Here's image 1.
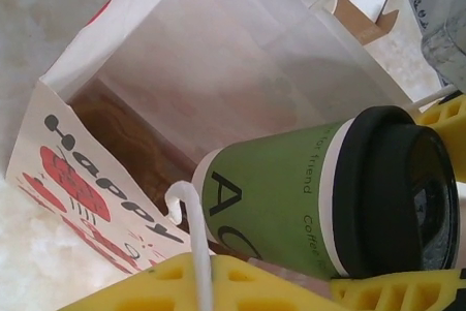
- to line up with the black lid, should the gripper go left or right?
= right
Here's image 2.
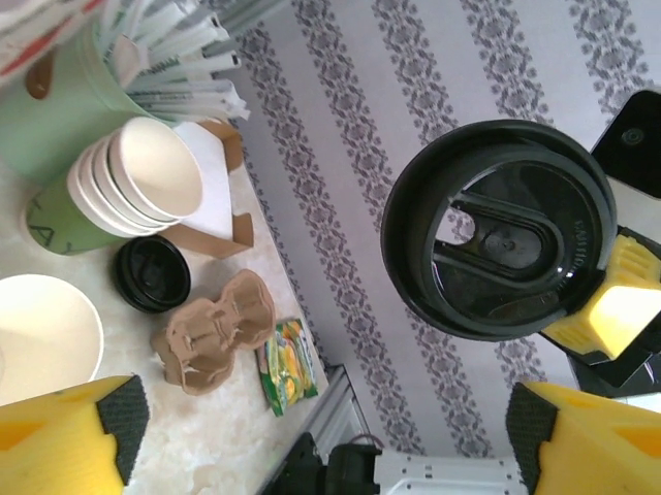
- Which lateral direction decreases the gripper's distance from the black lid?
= left
